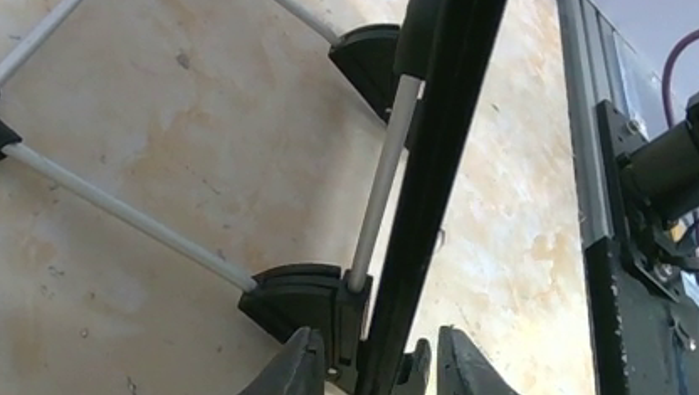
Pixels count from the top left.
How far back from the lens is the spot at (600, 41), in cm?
It's roughly 75.3 cm from the lens.
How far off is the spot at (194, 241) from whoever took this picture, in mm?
Close to 245 mm.
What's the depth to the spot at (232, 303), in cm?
24.2 cm, roughly.
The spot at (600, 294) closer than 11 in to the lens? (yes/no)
no
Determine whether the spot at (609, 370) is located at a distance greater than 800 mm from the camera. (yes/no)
no
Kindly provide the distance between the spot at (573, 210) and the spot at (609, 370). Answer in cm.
It's about 11.7 cm.
